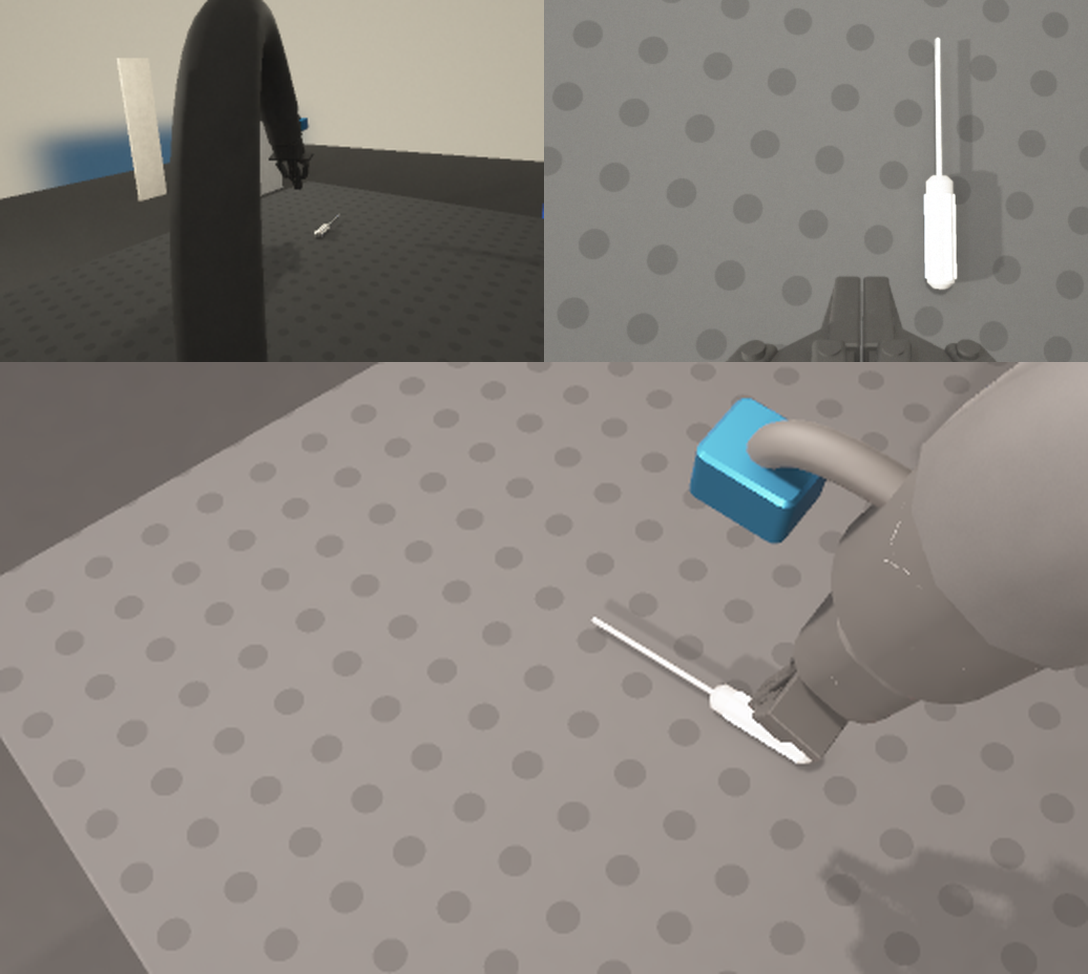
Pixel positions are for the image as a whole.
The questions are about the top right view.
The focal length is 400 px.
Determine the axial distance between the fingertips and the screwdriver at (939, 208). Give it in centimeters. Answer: 9.5 cm forward.
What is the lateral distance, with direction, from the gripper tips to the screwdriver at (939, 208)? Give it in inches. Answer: Probably 1.6 in to the right.
